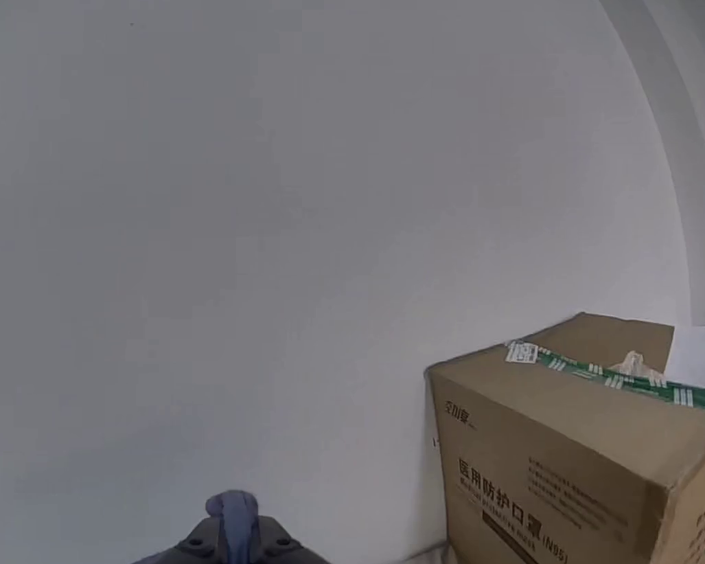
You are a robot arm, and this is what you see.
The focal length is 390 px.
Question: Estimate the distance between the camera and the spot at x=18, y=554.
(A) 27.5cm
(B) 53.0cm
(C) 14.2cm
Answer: (B) 53.0cm

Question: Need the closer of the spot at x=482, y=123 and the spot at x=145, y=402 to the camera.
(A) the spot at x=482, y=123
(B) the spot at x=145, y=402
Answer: (B) the spot at x=145, y=402

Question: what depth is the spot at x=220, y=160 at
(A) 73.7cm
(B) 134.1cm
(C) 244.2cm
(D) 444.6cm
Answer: (A) 73.7cm

